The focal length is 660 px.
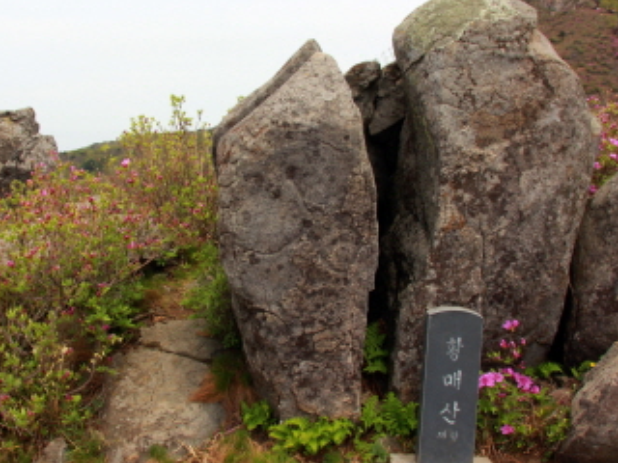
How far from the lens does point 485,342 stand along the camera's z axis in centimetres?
578

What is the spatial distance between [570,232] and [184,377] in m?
3.58

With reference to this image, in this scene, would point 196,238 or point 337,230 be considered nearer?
point 337,230

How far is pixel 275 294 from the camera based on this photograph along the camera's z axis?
5.10m

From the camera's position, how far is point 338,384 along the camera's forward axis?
17.4ft

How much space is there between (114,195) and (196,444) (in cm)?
271

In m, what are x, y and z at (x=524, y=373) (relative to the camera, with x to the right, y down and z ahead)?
(1.86, 1.23, 5.83)

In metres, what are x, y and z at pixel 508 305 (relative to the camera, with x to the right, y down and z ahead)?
(1.69, 0.63, 5.69)

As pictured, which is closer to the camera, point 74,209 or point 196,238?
point 74,209

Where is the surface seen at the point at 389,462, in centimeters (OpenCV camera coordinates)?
(61, 176, 513)

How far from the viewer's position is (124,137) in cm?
871

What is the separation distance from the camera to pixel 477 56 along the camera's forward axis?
5.43 m

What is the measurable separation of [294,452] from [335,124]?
256 cm

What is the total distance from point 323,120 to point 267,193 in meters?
0.69

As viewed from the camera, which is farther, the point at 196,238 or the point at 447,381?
the point at 196,238

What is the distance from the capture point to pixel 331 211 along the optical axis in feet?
16.6

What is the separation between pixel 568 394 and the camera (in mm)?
5504

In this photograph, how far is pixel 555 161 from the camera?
18.1 feet

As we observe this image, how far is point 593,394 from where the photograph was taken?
192 inches

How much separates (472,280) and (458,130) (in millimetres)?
1234

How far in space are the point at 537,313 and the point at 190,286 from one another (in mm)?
3704
